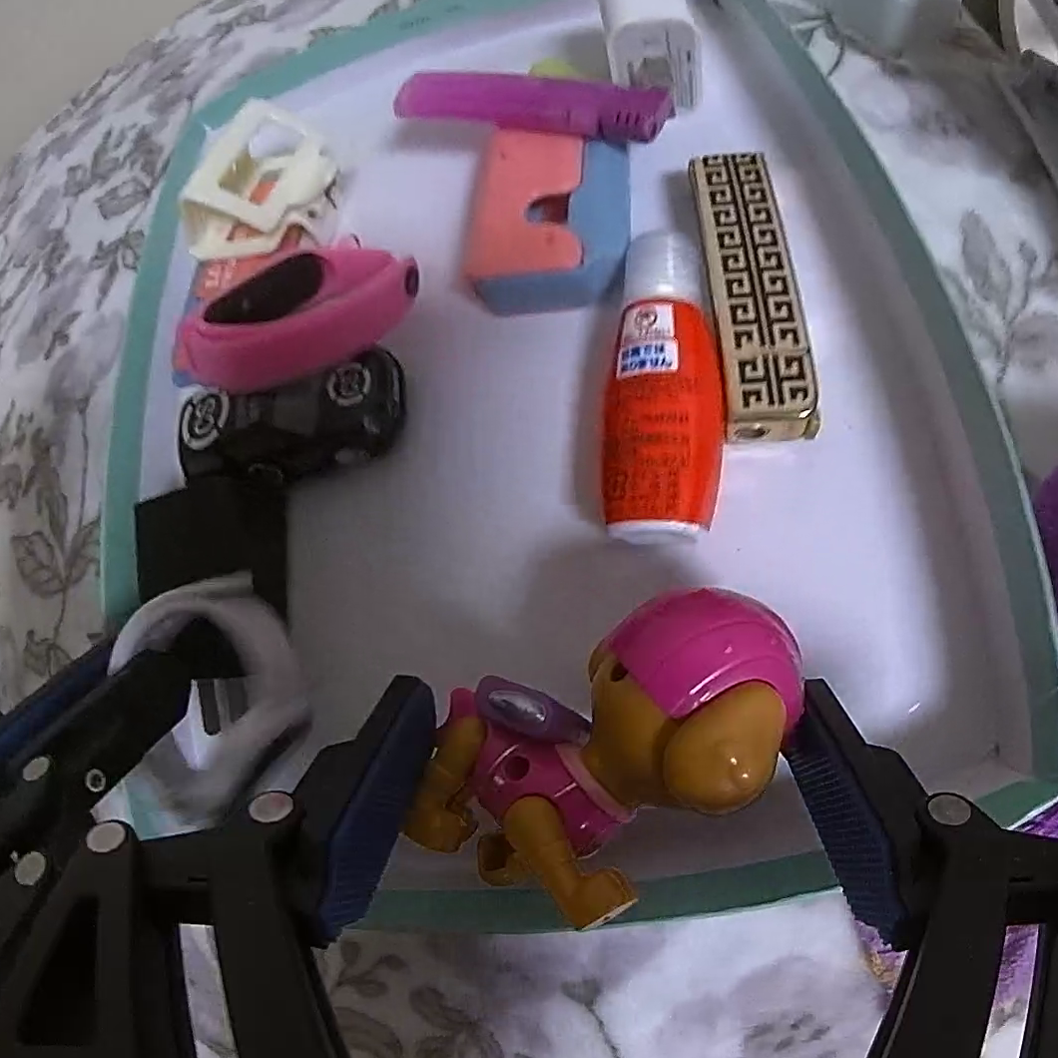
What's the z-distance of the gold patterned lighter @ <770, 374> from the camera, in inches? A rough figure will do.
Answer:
5 inches
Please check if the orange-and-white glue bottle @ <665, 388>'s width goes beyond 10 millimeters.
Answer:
yes
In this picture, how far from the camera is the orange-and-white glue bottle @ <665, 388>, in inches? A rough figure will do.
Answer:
5 inches
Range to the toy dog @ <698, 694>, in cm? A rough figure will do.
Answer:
9 centimeters
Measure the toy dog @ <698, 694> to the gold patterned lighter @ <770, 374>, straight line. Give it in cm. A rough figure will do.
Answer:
7 centimeters
